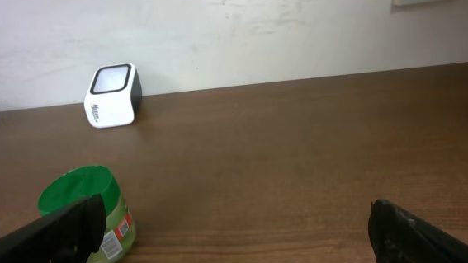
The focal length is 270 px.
**For the gripper to line up with the small barcode label near (111, 247), what vertical move in the end effector's frame is needed? Report lengths in m. Answer in a sentence.**
Go 0.150 metres down.

**how far forward along the gripper's pointing direction is the small round green-lidded jar near (89, 180) relative to the finger tips
Report lengths in m. Tell me briefly.**
Roughly 0.135 metres ahead of the tips.

**Please report the left/right offset of the small barcode label near (111, 247) from the gripper. Report lengths in m. Answer in a sentence.**
That's 0.113 metres to the left.

